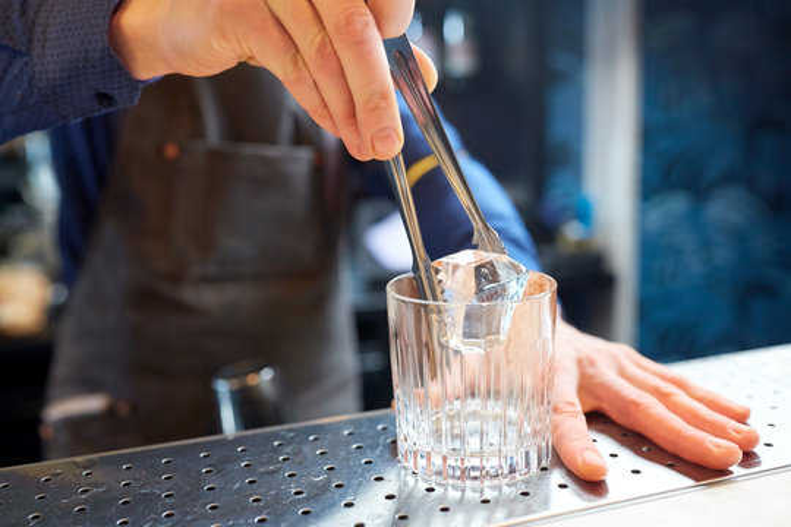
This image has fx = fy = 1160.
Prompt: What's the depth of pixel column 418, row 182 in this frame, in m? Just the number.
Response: 0.843

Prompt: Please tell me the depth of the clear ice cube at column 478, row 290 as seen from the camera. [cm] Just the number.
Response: 56.8

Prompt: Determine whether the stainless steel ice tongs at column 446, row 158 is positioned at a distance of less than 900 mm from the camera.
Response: Yep.

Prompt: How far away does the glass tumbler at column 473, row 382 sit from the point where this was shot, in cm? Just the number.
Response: 57.5

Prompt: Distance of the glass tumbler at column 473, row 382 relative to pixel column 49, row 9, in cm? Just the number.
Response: 31.8

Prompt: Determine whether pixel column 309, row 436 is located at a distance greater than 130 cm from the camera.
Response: Nope.

